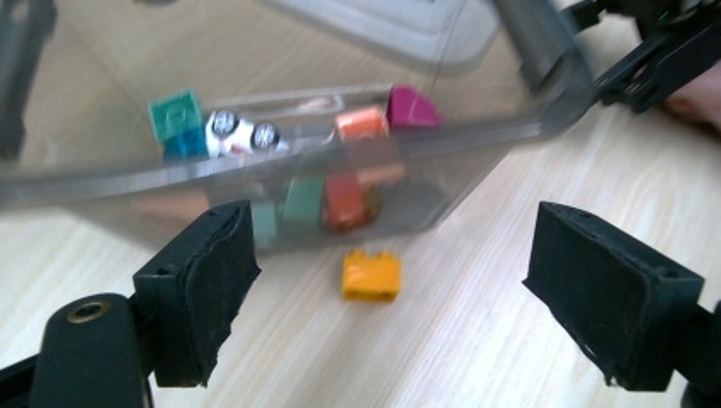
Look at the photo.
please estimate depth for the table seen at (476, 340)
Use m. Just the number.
0.219
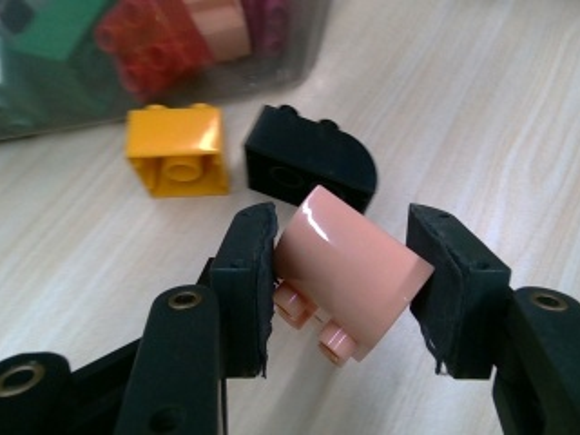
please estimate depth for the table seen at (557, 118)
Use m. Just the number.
0.183
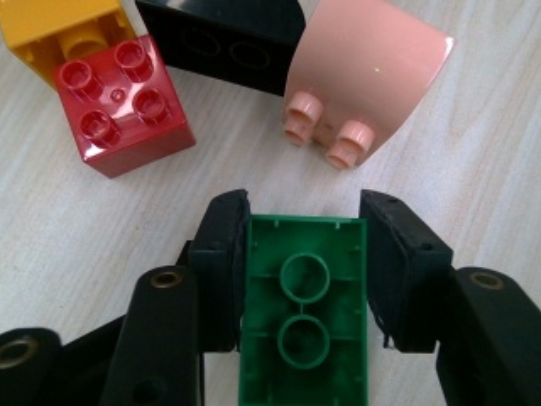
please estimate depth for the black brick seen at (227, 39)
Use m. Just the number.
0.107
